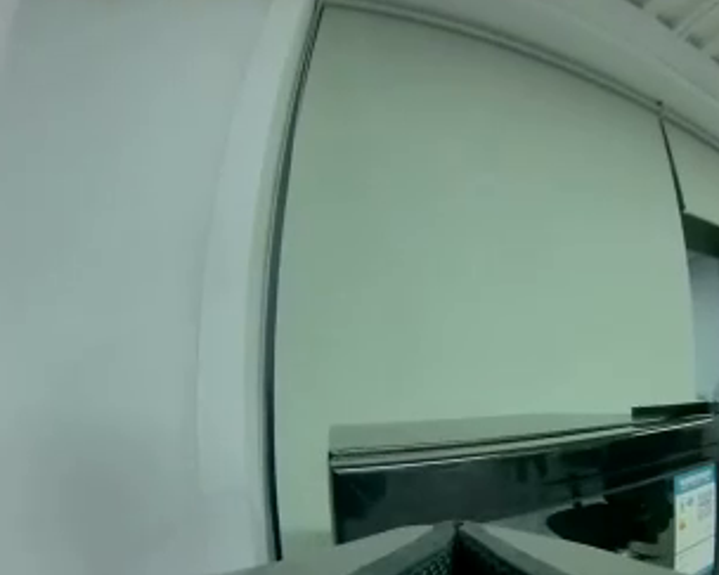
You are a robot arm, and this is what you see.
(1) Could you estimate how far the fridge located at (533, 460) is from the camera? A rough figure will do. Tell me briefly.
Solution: Relative to the camera, the fridge located at (533, 460) sits at a depth of 8 in.
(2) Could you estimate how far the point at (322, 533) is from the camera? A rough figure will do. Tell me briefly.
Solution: Relative to the camera, the point at (322, 533) sits at a depth of 31 in.
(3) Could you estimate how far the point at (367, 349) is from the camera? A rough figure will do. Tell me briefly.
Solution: Relative to the camera, the point at (367, 349) sits at a depth of 38 in.
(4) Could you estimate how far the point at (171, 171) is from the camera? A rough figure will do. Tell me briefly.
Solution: Relative to the camera, the point at (171, 171) sits at a depth of 35 in.
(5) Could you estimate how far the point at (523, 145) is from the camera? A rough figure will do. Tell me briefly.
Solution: Relative to the camera, the point at (523, 145) sits at a depth of 49 in.
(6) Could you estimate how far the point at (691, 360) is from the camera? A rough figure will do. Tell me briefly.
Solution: Relative to the camera, the point at (691, 360) sits at a depth of 44 in.
